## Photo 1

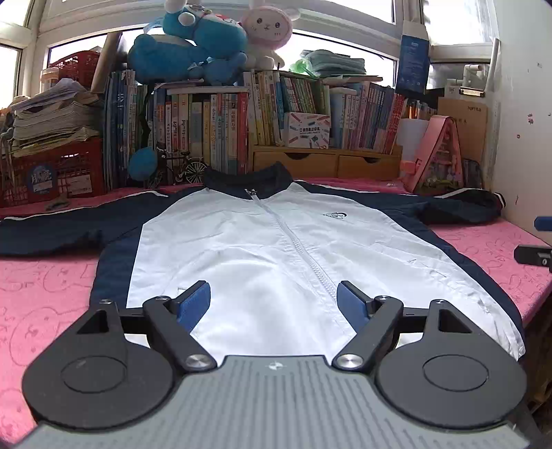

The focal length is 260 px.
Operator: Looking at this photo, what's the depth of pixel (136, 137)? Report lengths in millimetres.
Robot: 510 mm
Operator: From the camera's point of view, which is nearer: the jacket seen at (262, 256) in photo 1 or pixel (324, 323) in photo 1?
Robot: pixel (324, 323) in photo 1
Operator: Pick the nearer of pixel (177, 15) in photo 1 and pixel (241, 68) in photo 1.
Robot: pixel (177, 15) in photo 1
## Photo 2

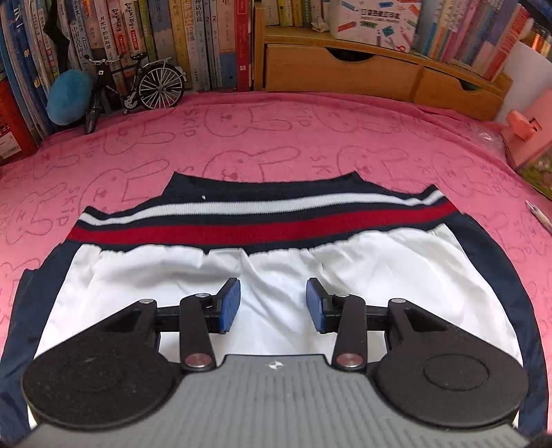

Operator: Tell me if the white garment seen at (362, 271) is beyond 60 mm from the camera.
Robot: yes
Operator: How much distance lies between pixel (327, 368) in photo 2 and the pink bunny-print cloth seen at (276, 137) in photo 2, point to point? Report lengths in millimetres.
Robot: 249 mm
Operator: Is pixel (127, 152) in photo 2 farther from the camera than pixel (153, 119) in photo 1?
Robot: no
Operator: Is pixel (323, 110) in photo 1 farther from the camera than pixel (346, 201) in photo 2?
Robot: yes
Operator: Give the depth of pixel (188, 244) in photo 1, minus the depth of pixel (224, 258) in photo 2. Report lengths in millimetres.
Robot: 136 mm
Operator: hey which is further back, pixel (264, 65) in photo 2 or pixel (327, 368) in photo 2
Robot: pixel (264, 65) in photo 2
